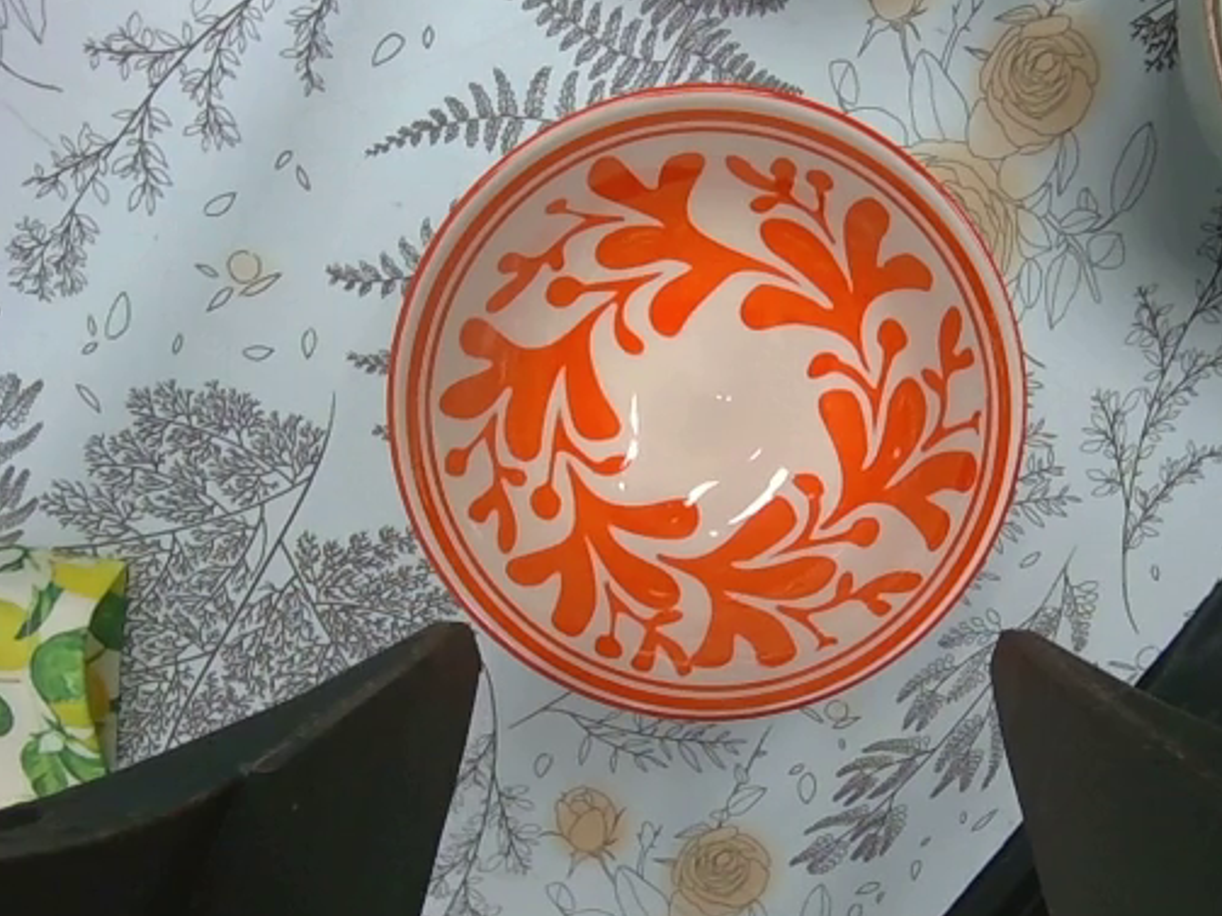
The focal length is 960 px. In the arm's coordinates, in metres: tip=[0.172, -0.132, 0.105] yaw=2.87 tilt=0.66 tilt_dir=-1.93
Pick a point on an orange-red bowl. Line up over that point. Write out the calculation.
Orange-red bowl: at (708, 402)
Where the gripper would land: (718, 549)
Error right in the image ~ -0.003 m
Error up in the image ~ 0.032 m
Image right, in the arm's axes = (cos(yaw), sin(yaw)) = (cos(2.87), sin(2.87)) = (-0.963, 0.268)
Image up, in the arm's axes = (-sin(yaw), cos(yaw)) = (-0.268, -0.963)
Move = error right * image right + error up * image up = -0.003 * (-0.963, 0.268) + 0.032 * (-0.268, -0.963) = (-0.006, -0.032) m
New position = tip + move = (0.172, -0.132) + (-0.006, -0.032) = (0.166, -0.164) m
Distance to move = sqrt((-0.006)**2 + (-0.032)**2) = 0.033 m
Lined up before the move (within 0.02 m)? 0.033 >= 0.02, so no
